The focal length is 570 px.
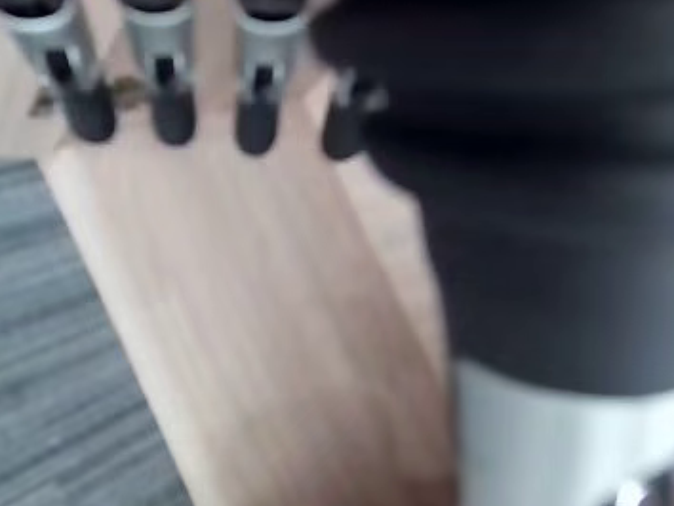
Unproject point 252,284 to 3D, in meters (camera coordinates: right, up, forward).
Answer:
(-0.095, -0.033, 0.624)

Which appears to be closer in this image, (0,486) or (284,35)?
(284,35)

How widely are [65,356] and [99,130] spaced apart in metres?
0.438

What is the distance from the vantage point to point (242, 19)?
0.104 m

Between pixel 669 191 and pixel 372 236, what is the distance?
2.333 ft

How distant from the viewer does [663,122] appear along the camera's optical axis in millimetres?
42

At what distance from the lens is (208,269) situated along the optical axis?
59.4cm

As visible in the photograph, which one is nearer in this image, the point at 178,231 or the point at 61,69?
the point at 61,69

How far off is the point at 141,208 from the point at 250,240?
0.426 ft

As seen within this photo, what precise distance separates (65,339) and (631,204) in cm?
58.6

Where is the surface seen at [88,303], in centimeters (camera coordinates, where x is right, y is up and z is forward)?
(-26.0, -5.2, 56.9)

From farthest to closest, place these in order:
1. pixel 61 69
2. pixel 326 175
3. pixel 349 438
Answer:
pixel 326 175 > pixel 349 438 > pixel 61 69

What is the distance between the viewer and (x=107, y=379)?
22.09 inches

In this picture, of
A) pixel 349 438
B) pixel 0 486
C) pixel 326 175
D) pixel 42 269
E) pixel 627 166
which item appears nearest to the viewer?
pixel 627 166

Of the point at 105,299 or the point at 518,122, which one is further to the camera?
the point at 105,299

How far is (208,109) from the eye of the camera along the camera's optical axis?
25.00 inches

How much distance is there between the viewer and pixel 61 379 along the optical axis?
532 mm

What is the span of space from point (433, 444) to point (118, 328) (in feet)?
1.348

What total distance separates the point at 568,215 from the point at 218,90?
0.576 metres

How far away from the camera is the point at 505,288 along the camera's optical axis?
0.052 m

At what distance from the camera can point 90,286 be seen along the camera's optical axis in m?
0.573

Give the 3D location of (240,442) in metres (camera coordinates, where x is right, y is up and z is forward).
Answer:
(-0.098, -0.190, 0.570)

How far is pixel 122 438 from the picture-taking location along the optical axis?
556 mm
